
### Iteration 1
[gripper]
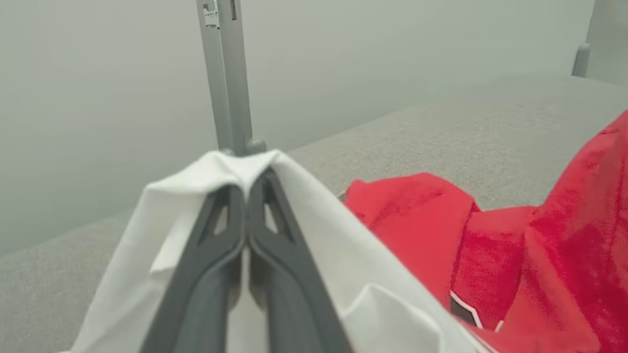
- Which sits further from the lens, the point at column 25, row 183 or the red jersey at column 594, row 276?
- The more distant is the point at column 25, row 183.
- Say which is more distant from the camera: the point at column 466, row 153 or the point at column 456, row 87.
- The point at column 456, row 87 is the farther one.
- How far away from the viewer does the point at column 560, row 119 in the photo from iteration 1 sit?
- Maybe 58.3 centimetres.
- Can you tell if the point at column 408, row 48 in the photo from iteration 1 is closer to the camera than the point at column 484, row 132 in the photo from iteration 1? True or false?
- False.

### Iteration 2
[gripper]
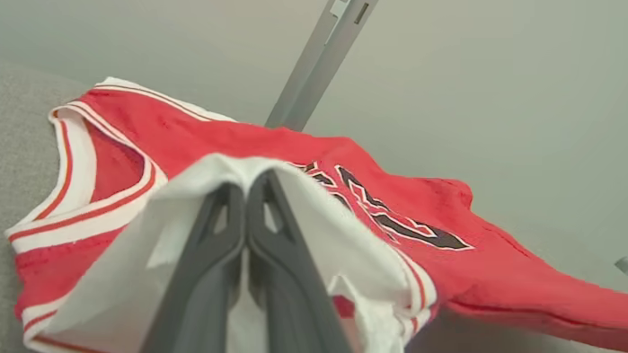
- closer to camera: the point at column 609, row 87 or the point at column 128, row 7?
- The point at column 128, row 7 sits closer.
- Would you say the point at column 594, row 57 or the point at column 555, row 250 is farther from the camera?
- That would be the point at column 594, row 57.
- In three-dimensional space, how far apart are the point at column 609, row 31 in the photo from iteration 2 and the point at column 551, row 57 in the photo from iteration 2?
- roughly 11.0 centimetres
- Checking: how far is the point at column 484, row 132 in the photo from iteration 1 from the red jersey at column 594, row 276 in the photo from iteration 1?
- They're about 33.1 centimetres apart.
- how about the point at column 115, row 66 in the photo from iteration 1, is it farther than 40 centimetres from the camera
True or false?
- True.
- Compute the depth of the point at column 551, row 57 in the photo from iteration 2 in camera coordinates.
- The camera is 86.6 centimetres from the point at column 551, row 57 in the photo from iteration 2.
